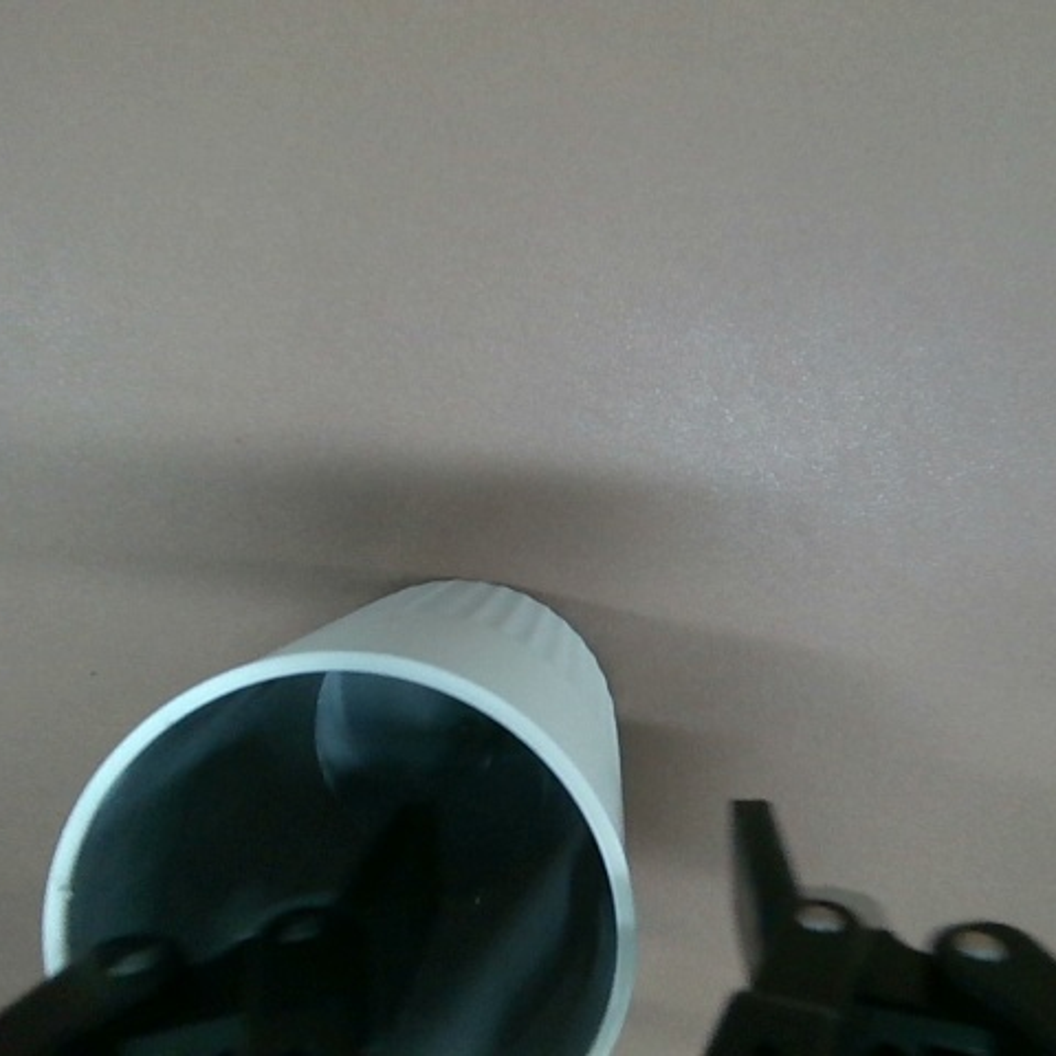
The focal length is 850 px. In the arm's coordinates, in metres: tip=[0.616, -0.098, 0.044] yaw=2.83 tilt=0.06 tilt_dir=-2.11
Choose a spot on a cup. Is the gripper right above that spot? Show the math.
Cup: pixel (524, 658)
Going straight down, the gripper lands at: (583, 841)
Gap right in the image ≈ -0.010 m
Gap up in the image ≈ 0.037 m
Image right, in the arm's axes = (cos(yaw), sin(yaw)) = (cos(2.83), sin(2.83)) = (-0.952, 0.307)
Image up, in the arm's axes = (-sin(yaw), cos(yaw)) = (-0.307, -0.952)
Move = gap right * image right + gap up * image up = -0.010 * (-0.952, 0.307) + 0.037 * (-0.307, -0.952) = (-0.002, -0.038) m
Goal = tip + move = (0.616, -0.098) + (-0.002, -0.038) = (0.614, -0.136) m
Length of the move = sqrt((-0.002)^2 + (-0.038)^2) = 0.038 m
Lined up (within 0.02 m)? 0.038 >= 0.02, so no
